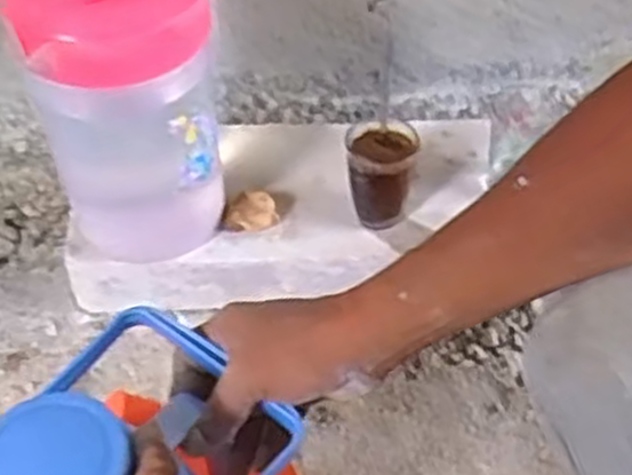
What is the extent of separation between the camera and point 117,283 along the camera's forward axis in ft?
2.86

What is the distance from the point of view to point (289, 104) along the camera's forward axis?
106.6 centimetres

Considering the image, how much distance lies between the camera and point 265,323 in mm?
494

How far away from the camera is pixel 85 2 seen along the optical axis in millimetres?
690

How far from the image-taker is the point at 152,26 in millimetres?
689

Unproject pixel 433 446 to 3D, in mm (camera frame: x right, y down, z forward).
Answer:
(109, 194, 821)

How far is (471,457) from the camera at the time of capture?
2.676 feet

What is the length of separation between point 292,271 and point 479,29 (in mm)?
371

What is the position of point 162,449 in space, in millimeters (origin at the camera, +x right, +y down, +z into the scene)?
(-75, 104, 441)

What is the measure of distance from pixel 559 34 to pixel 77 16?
572 millimetres

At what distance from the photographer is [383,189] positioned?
0.88 m

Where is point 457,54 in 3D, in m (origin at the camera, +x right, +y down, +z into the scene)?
(0.161, -0.204, 1.043)

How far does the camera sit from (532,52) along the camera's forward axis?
1046mm

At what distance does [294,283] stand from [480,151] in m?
0.25

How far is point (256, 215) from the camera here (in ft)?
2.87

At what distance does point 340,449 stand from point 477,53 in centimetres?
48.7

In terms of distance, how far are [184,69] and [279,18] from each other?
30.9 cm
